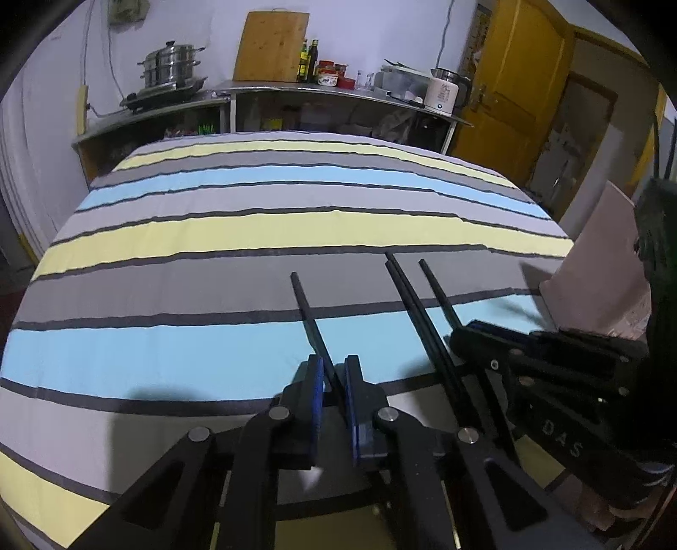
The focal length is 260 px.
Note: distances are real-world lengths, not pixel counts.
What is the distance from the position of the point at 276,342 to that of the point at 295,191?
15.7 cm

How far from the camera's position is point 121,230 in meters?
0.164

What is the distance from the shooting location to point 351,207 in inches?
8.86

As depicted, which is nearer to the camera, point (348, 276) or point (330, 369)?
point (330, 369)

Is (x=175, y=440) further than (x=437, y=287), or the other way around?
(x=437, y=287)

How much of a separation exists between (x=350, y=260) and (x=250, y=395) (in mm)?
110

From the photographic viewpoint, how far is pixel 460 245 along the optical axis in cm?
21.6

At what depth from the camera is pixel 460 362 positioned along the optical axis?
0.460ft

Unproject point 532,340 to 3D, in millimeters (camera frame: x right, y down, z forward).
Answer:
(109, 25, 111)

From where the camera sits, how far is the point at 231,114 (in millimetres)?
757

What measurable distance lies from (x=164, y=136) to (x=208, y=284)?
1099 mm

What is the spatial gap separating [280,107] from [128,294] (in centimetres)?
130.3

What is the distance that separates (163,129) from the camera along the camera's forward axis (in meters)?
0.751

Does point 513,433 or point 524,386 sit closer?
point 524,386

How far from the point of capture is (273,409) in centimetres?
8.0

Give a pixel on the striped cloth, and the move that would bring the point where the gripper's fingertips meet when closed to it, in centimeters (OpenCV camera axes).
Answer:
[212, 237], offset (-9.0, -7.8, 4.3)

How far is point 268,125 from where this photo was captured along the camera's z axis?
1077 millimetres

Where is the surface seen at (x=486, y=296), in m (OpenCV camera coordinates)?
(0.119, 0.001, 0.180)
